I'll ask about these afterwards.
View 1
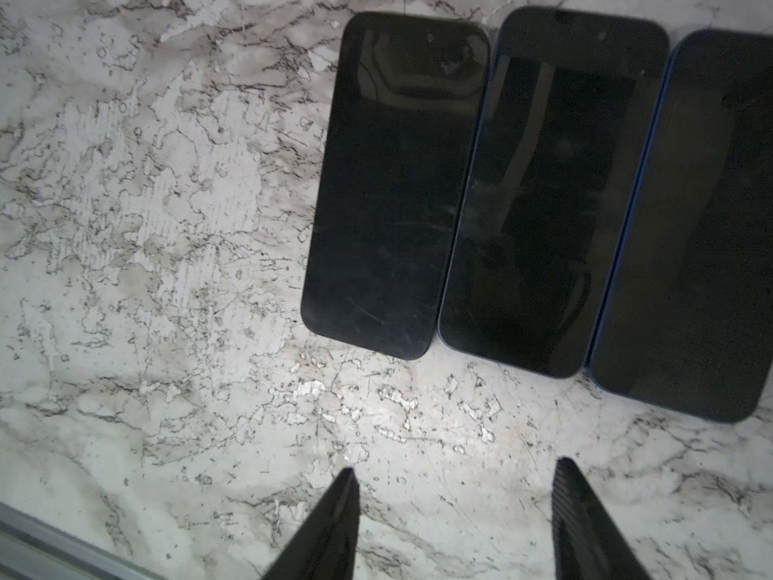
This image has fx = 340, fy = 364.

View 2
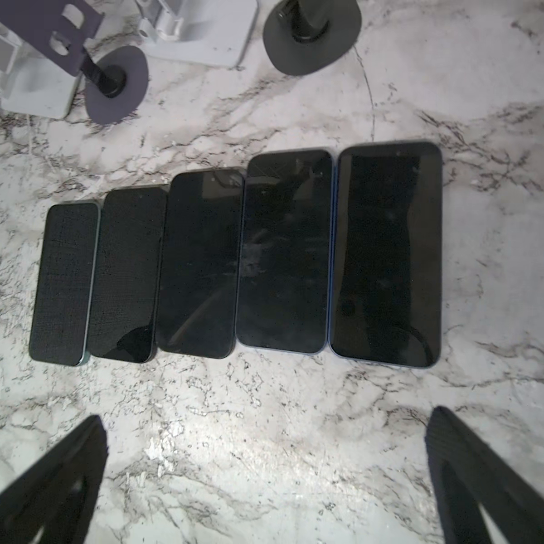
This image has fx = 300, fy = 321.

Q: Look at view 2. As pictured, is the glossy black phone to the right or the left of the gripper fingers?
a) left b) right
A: b
